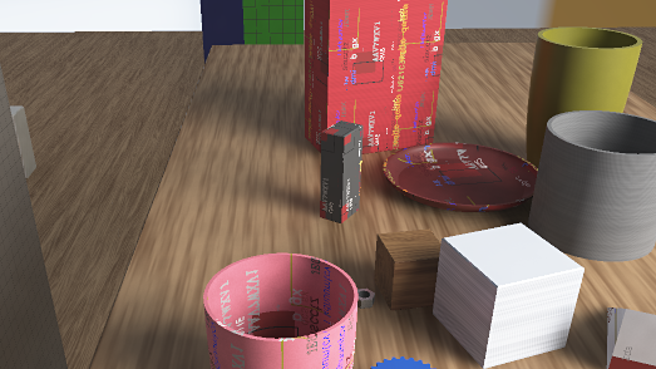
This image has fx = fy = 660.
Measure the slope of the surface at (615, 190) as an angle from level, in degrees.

90 deg

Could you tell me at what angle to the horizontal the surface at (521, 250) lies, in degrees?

0 deg

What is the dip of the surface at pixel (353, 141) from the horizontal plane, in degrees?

89 deg

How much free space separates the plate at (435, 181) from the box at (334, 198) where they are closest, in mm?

35 millimetres

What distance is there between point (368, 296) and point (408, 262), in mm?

41 millimetres

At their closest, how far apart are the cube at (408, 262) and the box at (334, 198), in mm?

83 millimetres

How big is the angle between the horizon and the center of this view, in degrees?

25 deg

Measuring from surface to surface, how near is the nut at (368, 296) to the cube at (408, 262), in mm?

7 millimetres

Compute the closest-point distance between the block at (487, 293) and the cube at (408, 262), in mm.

7 millimetres

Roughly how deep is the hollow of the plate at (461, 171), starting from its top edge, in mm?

11 millimetres

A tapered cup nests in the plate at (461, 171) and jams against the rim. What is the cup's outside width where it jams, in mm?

132 millimetres

